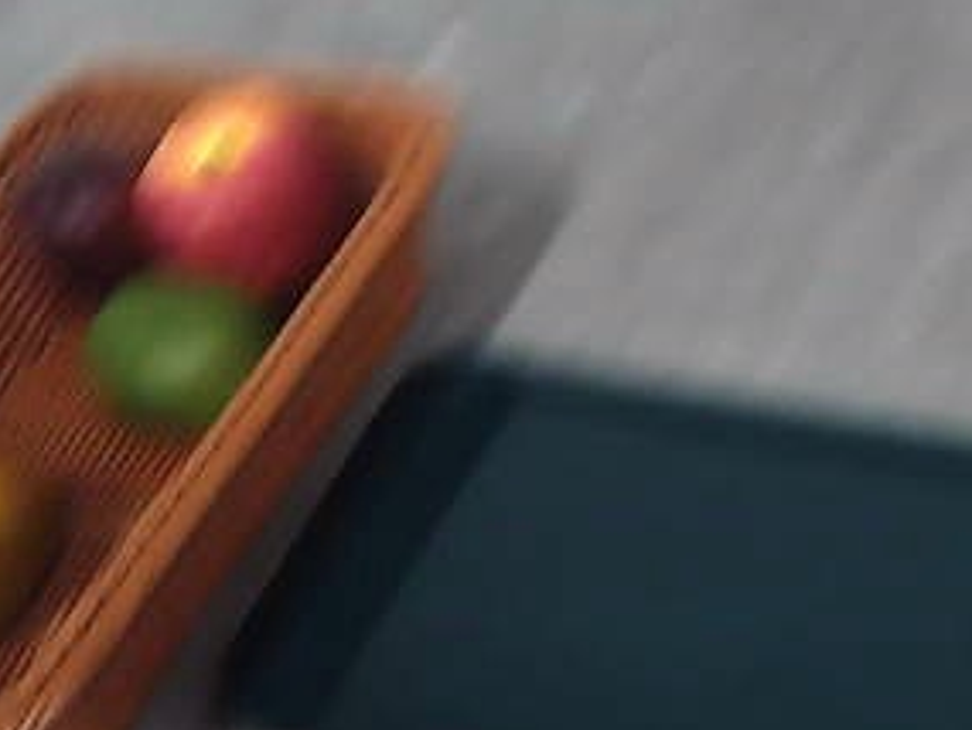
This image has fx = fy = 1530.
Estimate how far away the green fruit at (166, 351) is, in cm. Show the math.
Real size ≈ 5.2 cm
Edges: (126, 410), (214, 284)
Apparent size = √((214 - 126)² + (410 - 284)²) = 154 px
Distance = focal length × real size / apparent size = 1530 × 5.2 / 154 = 51.7 cm
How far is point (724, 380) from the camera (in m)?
0.507
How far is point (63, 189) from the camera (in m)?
0.552
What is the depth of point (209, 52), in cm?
71.3
